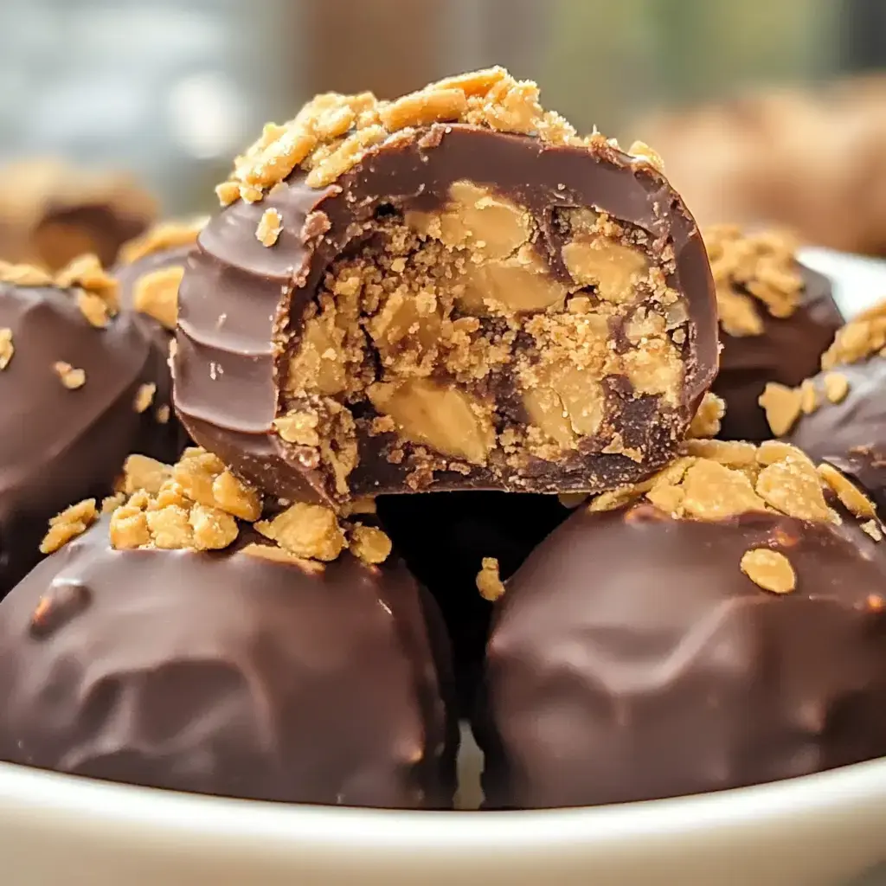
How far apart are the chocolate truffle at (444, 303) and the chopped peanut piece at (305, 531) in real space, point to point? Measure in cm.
1.9 cm.
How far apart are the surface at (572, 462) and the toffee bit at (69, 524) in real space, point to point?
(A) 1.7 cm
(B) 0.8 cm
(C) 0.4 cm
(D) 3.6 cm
D
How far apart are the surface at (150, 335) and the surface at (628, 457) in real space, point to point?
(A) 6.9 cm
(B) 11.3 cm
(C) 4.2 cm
C
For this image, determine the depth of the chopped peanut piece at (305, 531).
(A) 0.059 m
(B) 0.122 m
B
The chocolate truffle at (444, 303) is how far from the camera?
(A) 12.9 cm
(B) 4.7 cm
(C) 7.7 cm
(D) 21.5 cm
A
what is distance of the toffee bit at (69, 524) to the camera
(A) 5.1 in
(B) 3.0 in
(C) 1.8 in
A
